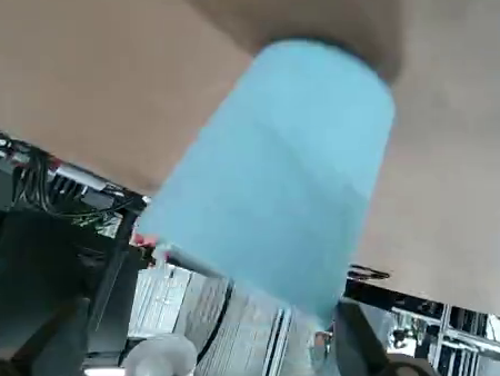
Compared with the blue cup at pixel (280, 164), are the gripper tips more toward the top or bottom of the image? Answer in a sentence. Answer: The gripper tips are closer to the bottom edge than the blue cup at pixel (280, 164).
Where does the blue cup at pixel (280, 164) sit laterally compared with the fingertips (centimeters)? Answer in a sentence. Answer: Seen from the wrist camera, the blue cup at pixel (280, 164) is offset from the fingertips by 2.1 centimeters to the right.
